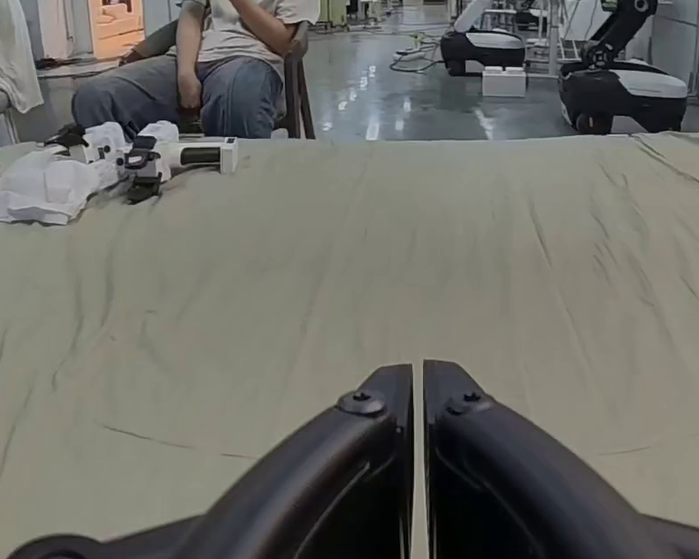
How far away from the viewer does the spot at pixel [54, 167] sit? Approximately 80.6 centimeters.
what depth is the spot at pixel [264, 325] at Approximately 52.6 centimeters.
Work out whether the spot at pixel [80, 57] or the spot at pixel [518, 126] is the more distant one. The spot at pixel [80, 57].
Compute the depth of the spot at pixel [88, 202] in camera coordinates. Approximately 81.8 centimeters.
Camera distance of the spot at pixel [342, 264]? Approximately 61.5 centimeters.
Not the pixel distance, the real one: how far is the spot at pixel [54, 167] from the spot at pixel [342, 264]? Approximately 58.3 centimeters.
